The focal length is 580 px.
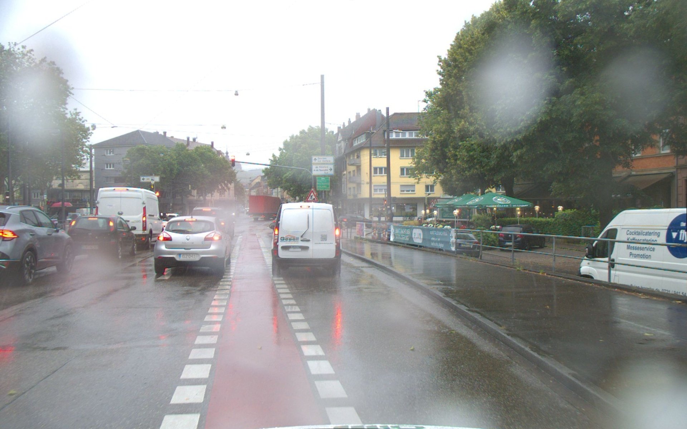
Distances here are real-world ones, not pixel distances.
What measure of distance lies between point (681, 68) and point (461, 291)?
16.6 m

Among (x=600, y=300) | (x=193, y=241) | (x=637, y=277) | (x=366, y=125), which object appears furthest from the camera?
(x=366, y=125)

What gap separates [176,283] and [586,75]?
17047 mm

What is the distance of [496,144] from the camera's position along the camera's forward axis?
74.7ft

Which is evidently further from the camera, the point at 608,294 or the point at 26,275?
the point at 26,275

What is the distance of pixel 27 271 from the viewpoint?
1194 centimetres

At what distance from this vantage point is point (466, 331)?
7608 millimetres

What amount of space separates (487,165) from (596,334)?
1805 centimetres

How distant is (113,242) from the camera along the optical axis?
1806 cm

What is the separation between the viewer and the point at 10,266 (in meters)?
11.6

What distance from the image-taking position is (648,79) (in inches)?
859

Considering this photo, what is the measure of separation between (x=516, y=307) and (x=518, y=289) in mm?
2076

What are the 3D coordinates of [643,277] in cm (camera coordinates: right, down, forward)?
(666, 144, 1309)

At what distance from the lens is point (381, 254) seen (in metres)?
45.6

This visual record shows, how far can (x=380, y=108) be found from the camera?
1774 inches

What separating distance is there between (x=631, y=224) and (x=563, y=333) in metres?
7.93

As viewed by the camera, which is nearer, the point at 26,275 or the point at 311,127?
the point at 26,275

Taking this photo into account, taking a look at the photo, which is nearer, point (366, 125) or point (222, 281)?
point (222, 281)

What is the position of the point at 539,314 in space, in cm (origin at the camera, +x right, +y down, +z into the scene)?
(267, 139, 812)

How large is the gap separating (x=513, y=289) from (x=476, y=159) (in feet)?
49.9

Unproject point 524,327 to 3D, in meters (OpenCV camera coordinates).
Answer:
(2.23, 1.41, 7.34)

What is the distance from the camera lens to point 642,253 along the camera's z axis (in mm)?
13128

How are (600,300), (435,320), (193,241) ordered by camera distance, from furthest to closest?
(193,241) > (600,300) > (435,320)
